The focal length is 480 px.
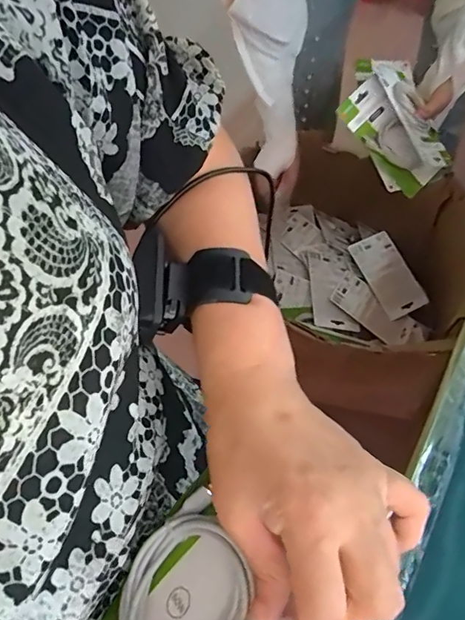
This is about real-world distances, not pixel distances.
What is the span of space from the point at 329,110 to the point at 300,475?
997 millimetres

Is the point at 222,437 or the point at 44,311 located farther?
the point at 222,437

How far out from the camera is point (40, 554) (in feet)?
0.550

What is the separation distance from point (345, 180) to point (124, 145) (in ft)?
2.871

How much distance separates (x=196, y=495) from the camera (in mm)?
287

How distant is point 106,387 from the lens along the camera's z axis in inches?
7.20

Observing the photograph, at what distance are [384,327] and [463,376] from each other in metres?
0.647

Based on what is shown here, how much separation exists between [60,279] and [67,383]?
0.038 meters

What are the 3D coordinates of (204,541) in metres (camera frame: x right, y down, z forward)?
(-0.016, 0.132, 0.273)

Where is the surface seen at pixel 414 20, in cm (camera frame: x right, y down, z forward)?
(71.5, -113.5, 186.9)

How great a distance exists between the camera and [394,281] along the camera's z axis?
102.6 cm

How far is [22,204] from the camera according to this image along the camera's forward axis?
0.508ft

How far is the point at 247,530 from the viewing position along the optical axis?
0.221m

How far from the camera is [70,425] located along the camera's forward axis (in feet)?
0.574

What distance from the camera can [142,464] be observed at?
238 millimetres

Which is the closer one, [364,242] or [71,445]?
[71,445]

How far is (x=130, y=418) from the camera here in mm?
227

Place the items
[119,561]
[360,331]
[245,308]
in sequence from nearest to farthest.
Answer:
[119,561]
[245,308]
[360,331]

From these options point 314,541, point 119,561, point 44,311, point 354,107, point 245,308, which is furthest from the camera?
point 354,107

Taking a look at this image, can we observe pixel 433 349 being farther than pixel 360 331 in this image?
No

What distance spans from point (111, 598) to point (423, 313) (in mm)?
902

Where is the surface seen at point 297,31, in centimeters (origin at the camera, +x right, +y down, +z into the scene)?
(10.8, -45.9, 78.7)

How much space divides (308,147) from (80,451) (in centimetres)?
99.6
